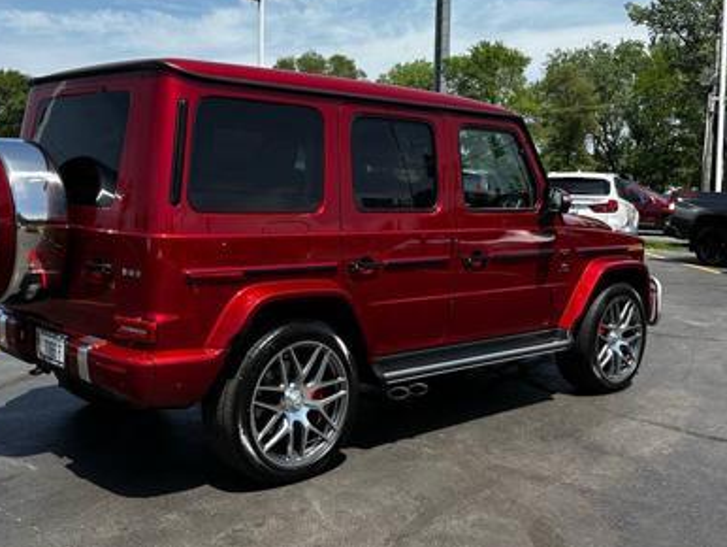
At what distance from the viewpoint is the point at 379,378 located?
4.36 meters

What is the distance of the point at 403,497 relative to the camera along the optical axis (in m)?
3.98

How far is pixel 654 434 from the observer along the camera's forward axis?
5.11m

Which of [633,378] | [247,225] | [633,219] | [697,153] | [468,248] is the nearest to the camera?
[247,225]

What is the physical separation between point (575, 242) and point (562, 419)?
1229 mm

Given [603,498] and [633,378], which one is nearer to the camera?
[603,498]

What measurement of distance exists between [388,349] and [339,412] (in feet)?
1.59

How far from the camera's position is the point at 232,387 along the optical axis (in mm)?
3786

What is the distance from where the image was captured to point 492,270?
5.03 metres

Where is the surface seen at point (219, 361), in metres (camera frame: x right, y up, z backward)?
(-0.66, -0.40, -3.67)

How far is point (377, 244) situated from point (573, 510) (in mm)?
1657

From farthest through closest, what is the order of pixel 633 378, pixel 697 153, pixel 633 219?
pixel 697 153 → pixel 633 219 → pixel 633 378

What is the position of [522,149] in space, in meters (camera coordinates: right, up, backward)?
(1.07, 0.83, -5.42)

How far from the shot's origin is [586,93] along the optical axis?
68982mm

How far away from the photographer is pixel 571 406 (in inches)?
223

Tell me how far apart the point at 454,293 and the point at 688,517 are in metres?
1.72

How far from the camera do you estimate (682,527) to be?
3762 millimetres

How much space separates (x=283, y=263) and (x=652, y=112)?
6455cm

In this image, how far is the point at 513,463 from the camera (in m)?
4.50

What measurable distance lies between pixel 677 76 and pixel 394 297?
60.2 metres

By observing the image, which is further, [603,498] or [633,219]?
[633,219]

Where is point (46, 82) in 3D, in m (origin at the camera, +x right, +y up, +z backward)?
(-1.77, 1.06, -4.40)

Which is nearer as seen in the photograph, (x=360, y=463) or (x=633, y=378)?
(x=360, y=463)
